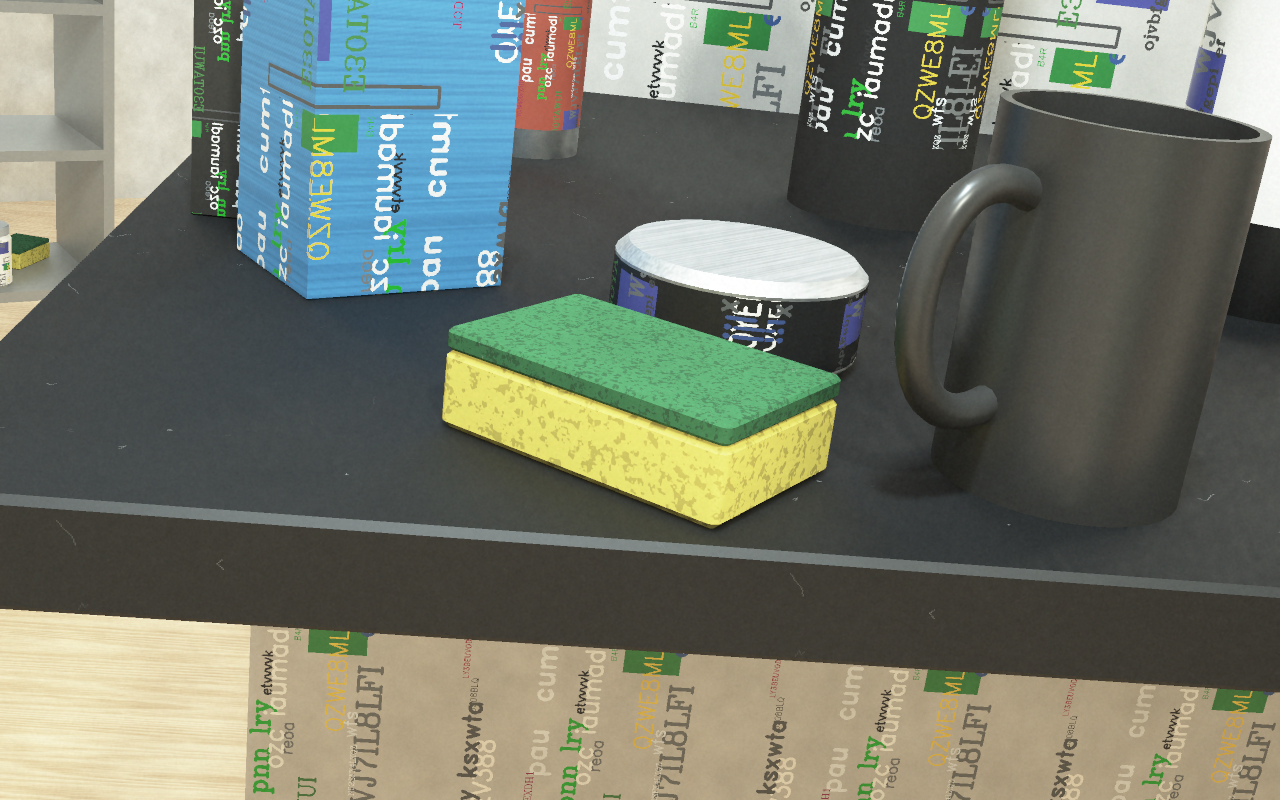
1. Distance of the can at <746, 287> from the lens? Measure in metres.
roughly 0.469 m
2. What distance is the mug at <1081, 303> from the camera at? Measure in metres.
roughly 0.389 m
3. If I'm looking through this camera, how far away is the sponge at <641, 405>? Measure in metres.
roughly 0.379 m
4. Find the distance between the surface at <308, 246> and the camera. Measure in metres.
roughly 0.507 m
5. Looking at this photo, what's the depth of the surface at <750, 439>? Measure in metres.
roughly 0.378 m
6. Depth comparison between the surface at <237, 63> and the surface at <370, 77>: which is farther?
the surface at <237, 63>
